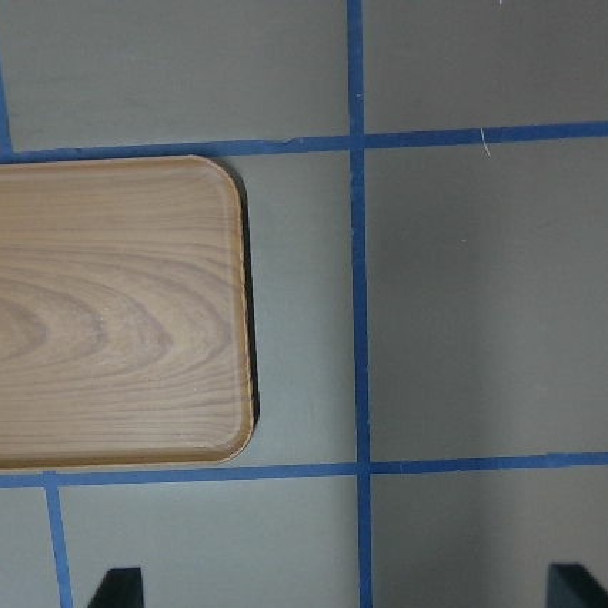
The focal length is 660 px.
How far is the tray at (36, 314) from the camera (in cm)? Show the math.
Actual size ≈ 22.3 cm
Edge pixels: (32, 165), (45, 466)
Size in the image = sqrt((45 - 32)^2 + (466 - 165)^2) = 301 px
Depth = focal length * actual size / size in the image = 660 * 22.3 / 301 = 48.9 cm
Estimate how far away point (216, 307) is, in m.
0.47
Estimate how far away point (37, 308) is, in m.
0.48
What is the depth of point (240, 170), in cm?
45.5
